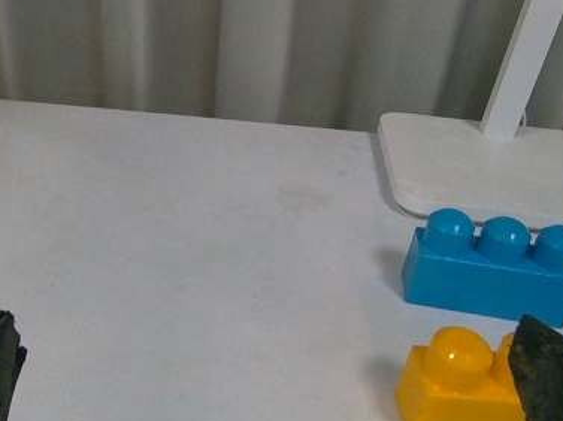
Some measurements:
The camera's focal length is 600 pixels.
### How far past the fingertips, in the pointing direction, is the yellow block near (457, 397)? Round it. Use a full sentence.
The axial distance from the jaws to the yellow block near (457, 397) is 11 centimeters.

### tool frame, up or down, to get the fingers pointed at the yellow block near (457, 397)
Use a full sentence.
In gripper coordinates, the vertical direction toward the yellow block near (457, 397) is down.

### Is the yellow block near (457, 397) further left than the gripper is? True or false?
False.

